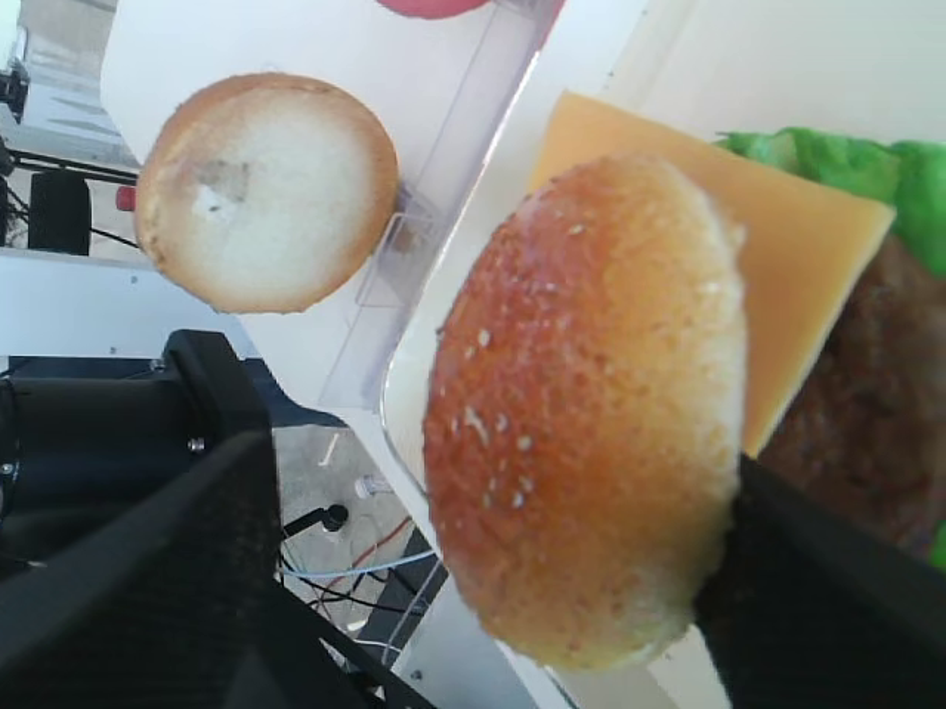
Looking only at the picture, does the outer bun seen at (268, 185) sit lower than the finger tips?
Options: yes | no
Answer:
no
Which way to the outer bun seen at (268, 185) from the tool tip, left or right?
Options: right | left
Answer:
left
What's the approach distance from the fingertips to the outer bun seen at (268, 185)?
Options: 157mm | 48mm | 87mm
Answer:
157mm
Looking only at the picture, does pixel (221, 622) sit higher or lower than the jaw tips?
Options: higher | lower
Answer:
lower
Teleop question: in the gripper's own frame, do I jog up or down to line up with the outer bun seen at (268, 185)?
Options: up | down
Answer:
up
